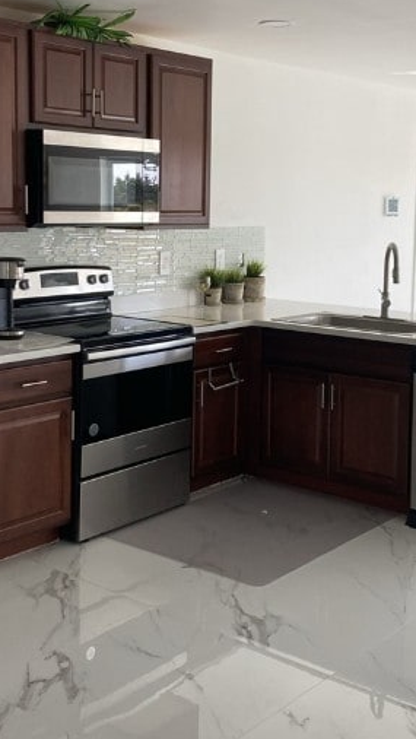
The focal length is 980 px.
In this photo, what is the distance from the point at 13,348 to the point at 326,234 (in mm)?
3373

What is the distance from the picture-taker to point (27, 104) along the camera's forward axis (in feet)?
13.3

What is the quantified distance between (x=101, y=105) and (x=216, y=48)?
1.37 meters

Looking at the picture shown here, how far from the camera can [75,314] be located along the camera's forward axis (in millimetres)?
4617

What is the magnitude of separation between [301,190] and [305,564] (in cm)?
310

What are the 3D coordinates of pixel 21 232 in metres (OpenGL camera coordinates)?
(-0.85, 0.62, -4.44)

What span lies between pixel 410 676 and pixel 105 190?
2475mm

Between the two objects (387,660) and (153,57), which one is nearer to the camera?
(387,660)

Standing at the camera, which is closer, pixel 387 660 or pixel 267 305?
pixel 387 660

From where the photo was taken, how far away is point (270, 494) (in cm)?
485

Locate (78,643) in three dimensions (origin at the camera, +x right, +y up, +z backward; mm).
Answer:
(-425, -895, -3277)

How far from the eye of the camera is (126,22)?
4.74 m

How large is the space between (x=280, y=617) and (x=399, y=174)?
468cm

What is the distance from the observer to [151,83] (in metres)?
4.61

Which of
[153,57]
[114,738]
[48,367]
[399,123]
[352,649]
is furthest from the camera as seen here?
[399,123]

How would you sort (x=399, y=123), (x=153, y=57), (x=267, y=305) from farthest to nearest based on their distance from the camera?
(x=399, y=123), (x=267, y=305), (x=153, y=57)

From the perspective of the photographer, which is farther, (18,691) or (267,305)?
(267,305)

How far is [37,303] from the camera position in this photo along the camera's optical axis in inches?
174

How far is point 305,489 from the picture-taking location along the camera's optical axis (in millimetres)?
4914

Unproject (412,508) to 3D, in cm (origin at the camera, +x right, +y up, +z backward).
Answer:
(92, -63, -445)

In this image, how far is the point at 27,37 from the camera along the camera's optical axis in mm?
4022

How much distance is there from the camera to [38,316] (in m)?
4.44

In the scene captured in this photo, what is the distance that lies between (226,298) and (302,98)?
5.21 feet
